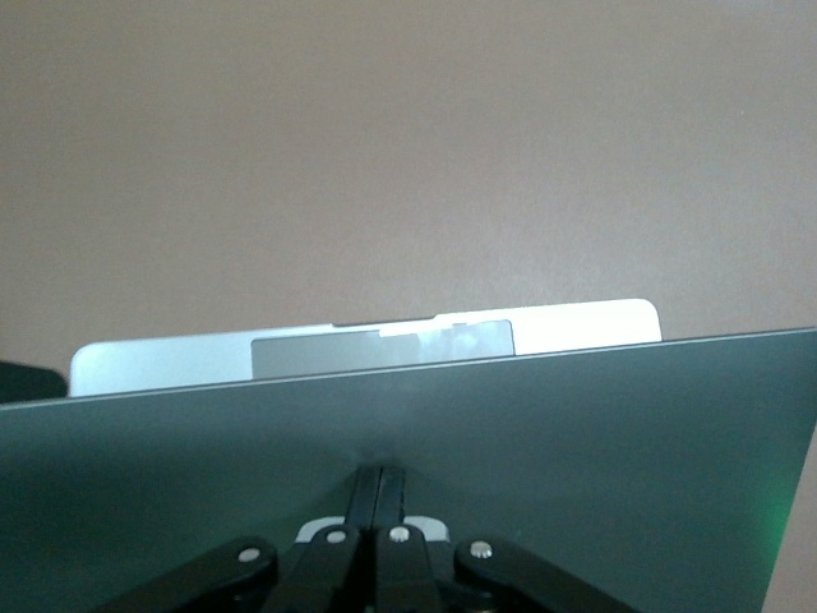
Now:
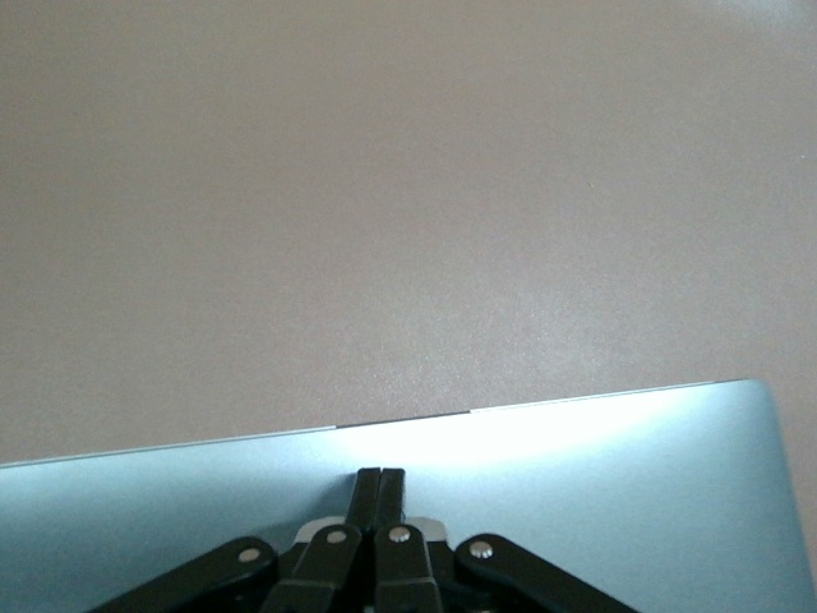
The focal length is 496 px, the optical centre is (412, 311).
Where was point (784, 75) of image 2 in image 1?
[733, 38]
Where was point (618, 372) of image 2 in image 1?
[561, 292]
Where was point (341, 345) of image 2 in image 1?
[337, 266]
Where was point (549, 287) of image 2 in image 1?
[507, 223]
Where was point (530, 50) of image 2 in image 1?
[502, 19]
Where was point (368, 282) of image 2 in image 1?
[359, 217]
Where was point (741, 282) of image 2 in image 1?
[673, 221]
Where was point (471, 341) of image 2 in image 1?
[441, 265]
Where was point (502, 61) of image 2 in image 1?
[477, 30]
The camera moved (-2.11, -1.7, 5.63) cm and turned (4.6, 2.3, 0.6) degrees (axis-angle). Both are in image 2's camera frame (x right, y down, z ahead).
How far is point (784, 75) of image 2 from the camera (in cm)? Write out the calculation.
Same point in image 1: (733, 38)
Lens distortion: small
Corrected for the turn = (733, 38) rotated by (-4.6, -2.3, -0.6) degrees = (691, 91)
Parallax in x = 691 - 784 = -93 px
Pixels from centre = 691 - 412 = 279 px
Depth = (focal length · move right - pixels from centre · move ahead) / parallax = (496 · (-2.11) - 279 · 5.63) / (-93) = (-1046.56 - 1570.77) / (-93) = -2617.33 / (-93) = 28.1 cm
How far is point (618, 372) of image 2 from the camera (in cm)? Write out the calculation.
Same point in image 1: (561, 292)
Lens distortion: small
Corrected for the turn = (561, 292) rotated by (-4.6, -2.3, -0.6) degrees = (540, 330)
Parallax in x = 540 - 618 = -78 px
Pixels from centre = 540 - 412 = 128 px
Depth = (focal length · move right - pixels from centre · move ahead) / parallax = (496 · (-2.11) - 128 · 5.63) / (-78) = (-1046.56 - 720.64) / (-78) = -1767.2 / (-78) = 22.7 cm
